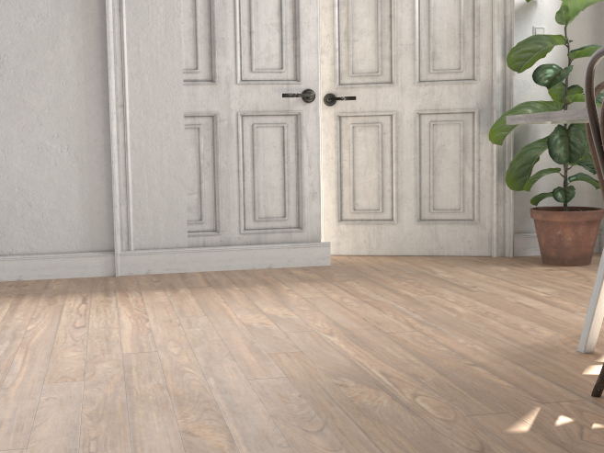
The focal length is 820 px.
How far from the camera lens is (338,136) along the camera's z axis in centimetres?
515

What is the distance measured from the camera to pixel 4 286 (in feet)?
13.7

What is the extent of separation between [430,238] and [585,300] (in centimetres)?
156

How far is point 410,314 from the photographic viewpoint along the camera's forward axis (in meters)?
3.36

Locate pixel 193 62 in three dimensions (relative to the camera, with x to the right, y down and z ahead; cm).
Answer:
(-61, -92, 456)

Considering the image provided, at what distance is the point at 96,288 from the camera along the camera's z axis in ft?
13.3

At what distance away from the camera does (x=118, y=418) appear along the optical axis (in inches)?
82.0

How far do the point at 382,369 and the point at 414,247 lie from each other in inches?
105

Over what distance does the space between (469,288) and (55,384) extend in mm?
2204

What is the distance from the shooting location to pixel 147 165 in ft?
14.8

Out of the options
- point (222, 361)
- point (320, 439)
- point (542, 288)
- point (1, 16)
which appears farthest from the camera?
point (1, 16)

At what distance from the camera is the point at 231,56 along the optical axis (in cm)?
458

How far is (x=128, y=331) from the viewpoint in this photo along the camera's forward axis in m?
3.10

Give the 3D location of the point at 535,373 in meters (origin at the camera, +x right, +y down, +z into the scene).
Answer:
(0.69, 0.44, 2.48)

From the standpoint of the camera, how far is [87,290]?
4.02 m

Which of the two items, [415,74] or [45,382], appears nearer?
[45,382]

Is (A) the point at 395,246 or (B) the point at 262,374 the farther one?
(A) the point at 395,246

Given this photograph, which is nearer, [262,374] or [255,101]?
[262,374]

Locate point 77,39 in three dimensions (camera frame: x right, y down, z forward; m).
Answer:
(-1.22, -1.02, 4.36)

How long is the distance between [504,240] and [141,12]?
254 centimetres

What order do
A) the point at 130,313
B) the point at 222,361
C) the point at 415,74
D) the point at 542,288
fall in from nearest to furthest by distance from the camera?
1. the point at 222,361
2. the point at 130,313
3. the point at 542,288
4. the point at 415,74

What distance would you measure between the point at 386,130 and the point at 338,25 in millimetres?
719

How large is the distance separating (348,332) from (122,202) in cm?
192
